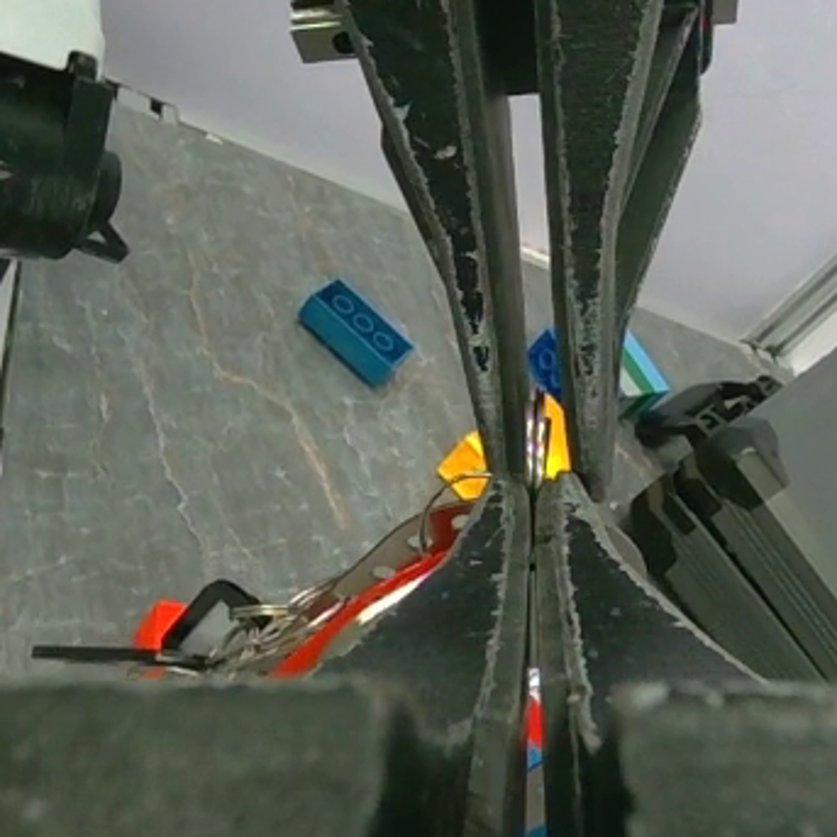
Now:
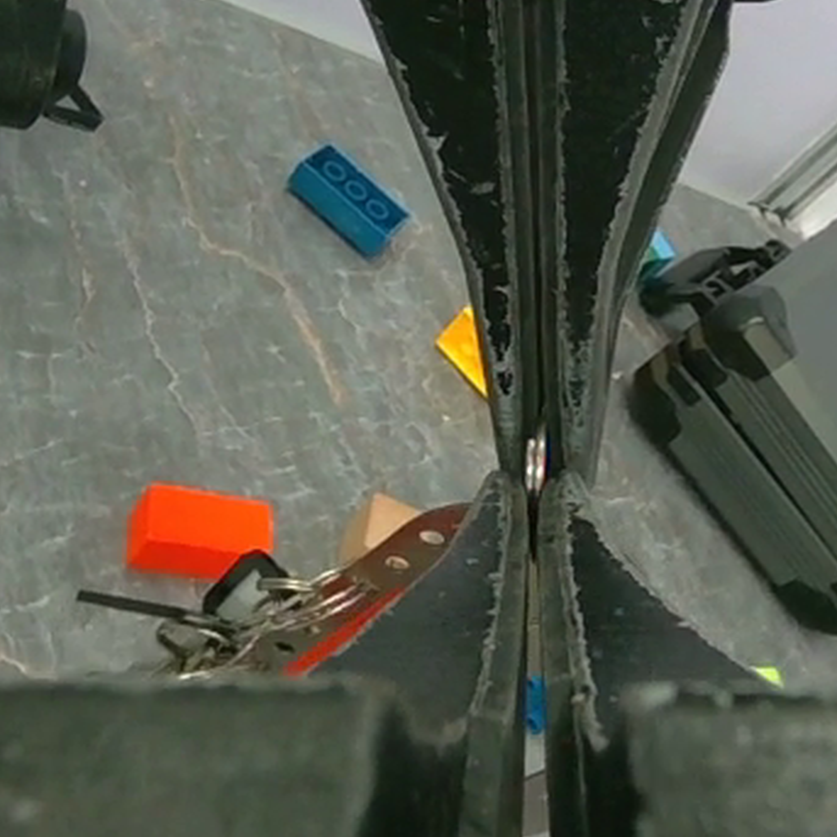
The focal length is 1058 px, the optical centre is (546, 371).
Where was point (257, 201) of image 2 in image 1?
[268, 331]
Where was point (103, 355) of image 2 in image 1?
[116, 475]
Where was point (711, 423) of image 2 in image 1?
[706, 552]
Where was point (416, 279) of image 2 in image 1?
[418, 409]
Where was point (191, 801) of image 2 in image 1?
on the gripper
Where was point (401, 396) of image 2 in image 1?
[402, 521]
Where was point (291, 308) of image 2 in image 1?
[298, 434]
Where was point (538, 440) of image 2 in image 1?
moved
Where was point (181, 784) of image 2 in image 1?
on the gripper
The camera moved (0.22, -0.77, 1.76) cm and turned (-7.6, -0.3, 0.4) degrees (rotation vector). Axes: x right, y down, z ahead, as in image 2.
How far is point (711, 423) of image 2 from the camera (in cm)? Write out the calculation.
Match in image 1: (706, 552)
Lens distortion: small
Corrected for the turn = (706, 552) rotated by (7.6, 0.3, -0.4) degrees = (710, 409)
Parallax in y = 409 - 423 = -14 px
Pixels from centre = 409 - 371 = 38 px
Depth = (focal length * move down - pixels from centre * move ahead) / parallax = (1058 * (-0.77) - 38 * 1.76) / (-14) = (-814.66 - 66.88) / (-14) = -881.54 / (-14) = 63.0 cm
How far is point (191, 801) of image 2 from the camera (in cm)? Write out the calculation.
Match in image 1: it moves with the camera, so can't triangulate
Depth by eye ≈ 3.2 cm
